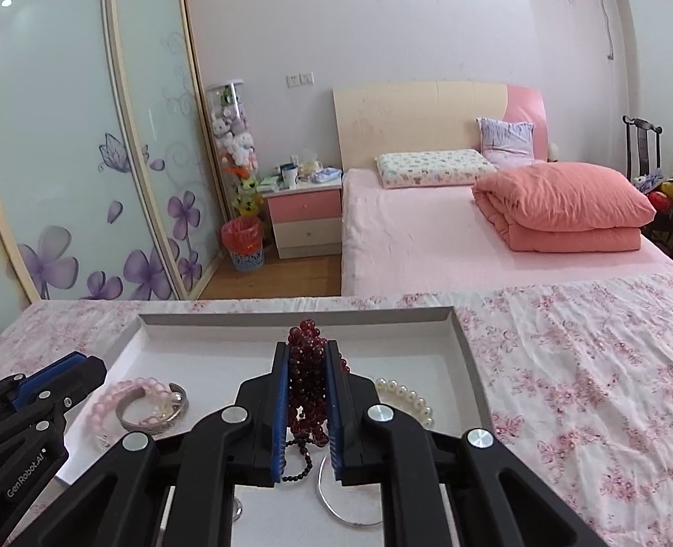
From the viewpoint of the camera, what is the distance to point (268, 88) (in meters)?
1.84

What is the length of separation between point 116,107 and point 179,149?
54.5 centimetres

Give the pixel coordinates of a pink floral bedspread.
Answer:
(596, 376)

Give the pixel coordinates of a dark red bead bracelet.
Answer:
(305, 386)

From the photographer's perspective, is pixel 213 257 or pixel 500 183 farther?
pixel 213 257

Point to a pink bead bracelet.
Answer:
(113, 405)

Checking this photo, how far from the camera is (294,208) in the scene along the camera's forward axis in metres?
1.89

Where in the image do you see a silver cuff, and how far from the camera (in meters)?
(154, 414), 0.219 meters

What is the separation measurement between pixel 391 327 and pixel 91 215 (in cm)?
124.5

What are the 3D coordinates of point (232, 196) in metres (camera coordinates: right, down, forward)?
(-0.695, -0.518, 2.070)

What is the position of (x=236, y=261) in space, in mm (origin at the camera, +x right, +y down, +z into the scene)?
(-618, -76, 1943)

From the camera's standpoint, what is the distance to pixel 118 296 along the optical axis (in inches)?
44.58

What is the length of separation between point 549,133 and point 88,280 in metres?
2.88

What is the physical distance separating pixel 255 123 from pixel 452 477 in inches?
88.09

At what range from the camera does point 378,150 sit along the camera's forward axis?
6.412 feet

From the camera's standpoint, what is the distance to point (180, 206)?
1.64 metres

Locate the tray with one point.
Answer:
[296,316]

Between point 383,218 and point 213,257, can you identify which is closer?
point 383,218

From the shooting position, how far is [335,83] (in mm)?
1822

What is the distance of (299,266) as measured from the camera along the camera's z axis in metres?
1.96

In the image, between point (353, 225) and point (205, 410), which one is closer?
point (205, 410)

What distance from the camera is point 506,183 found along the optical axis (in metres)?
1.04
